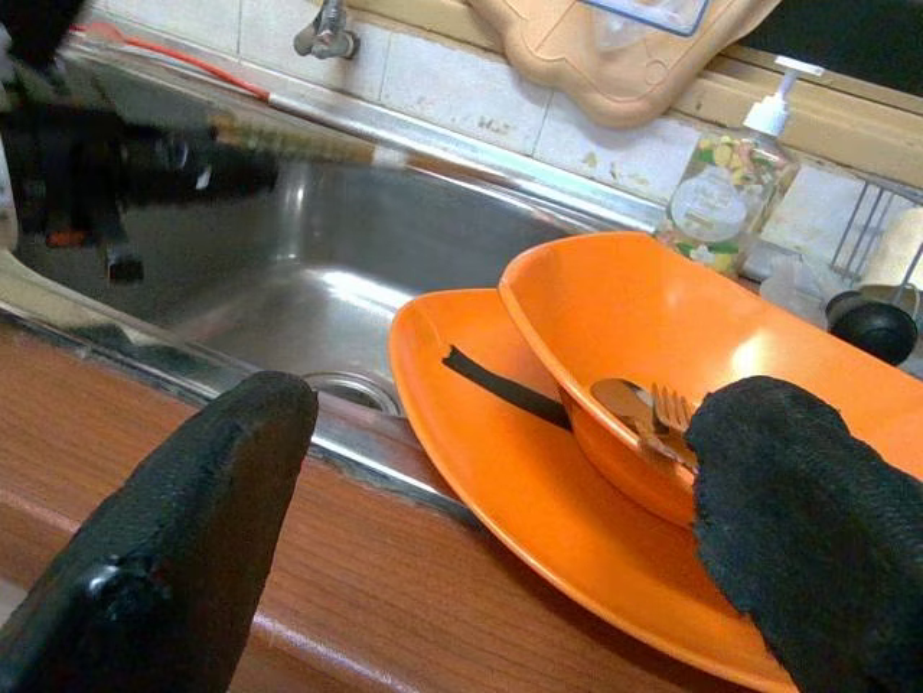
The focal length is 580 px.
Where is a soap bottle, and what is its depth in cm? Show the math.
Pixel: (739, 173)
Edges: (707, 134), (789, 183)
Span in pixels = sqrt((789 - 707)^2 + (183 - 134)^2) = 96 px
True span ≈ 7.3 cm
Depth = focal length * true span / span in pixels = 580 * 7.3 / 96 = 44.1 cm
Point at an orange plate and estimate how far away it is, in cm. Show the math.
Pixel: (517, 468)
Edges: (407, 307), (697, 666)
Span in pixels = sqrt((697 - 407)^2 + (666 - 307)^2) = 461 px
True span ≈ 17.2 cm
Depth = focal length * true span / span in pixels = 580 * 17.2 / 461 = 21.6 cm
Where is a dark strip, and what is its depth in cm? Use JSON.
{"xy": [514, 393], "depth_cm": 26.0}
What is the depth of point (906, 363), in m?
0.39
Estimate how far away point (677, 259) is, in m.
0.31
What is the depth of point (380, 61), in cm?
63.0
